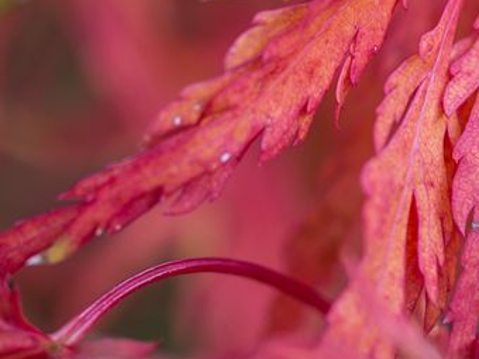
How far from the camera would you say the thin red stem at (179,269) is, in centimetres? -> Roughly 10.2cm from the viewpoint.
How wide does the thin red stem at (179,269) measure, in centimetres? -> The thin red stem at (179,269): about 0.1cm.
